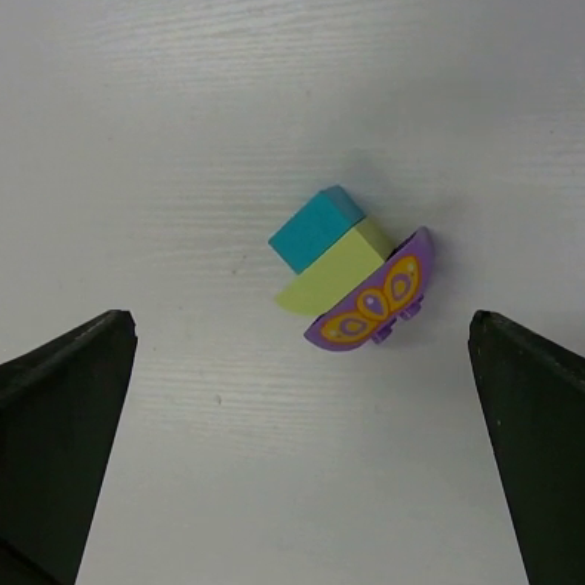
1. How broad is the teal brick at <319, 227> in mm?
About 19 millimetres across.
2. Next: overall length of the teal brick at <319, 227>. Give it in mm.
My estimate is 40 millimetres.
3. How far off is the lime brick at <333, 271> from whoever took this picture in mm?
About 234 millimetres from the camera.
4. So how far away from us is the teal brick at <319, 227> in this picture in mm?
It's 233 millimetres away.
